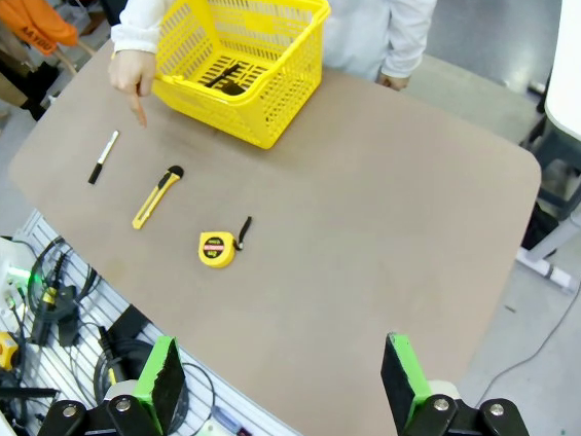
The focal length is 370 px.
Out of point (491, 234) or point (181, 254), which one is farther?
point (181, 254)

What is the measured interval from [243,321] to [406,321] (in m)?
0.25

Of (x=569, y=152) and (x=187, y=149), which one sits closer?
(x=187, y=149)

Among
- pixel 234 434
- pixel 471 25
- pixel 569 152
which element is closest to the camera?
pixel 234 434

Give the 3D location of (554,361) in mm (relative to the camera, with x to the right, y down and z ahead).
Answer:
(1092, 575, 1179)

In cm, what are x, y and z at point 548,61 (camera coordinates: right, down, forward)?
(155.6, -95.3, 172.5)

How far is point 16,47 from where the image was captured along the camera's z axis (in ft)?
7.00

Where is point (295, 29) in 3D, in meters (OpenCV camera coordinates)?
(0.011, -0.348, 0.630)

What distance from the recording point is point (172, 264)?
0.63 metres

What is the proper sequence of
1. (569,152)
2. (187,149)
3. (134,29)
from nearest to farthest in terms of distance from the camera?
(134,29), (187,149), (569,152)

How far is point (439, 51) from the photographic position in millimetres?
1853

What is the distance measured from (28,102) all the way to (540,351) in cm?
327.0

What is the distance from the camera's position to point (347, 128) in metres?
0.67

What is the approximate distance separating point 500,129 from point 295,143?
56.80 inches

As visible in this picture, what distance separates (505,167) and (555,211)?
3.799 feet

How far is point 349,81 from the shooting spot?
70.7 centimetres

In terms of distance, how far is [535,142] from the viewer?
149.6cm

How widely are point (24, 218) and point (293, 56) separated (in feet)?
7.46

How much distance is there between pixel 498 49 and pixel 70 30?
2.81 m

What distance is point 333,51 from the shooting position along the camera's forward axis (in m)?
0.77

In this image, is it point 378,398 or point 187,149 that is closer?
point 378,398

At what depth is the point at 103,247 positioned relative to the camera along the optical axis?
67.3cm

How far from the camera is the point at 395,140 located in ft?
2.09
